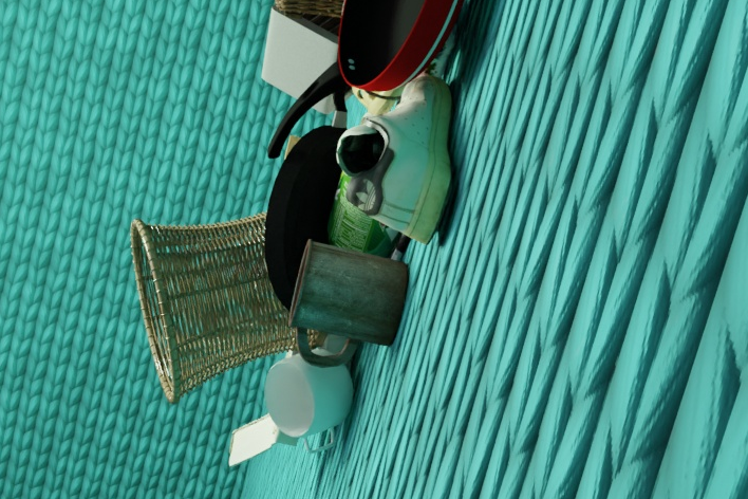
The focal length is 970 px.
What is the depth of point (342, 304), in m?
0.93
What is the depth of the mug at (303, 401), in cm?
114.4
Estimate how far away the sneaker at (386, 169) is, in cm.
91.4
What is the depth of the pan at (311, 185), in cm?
113.1
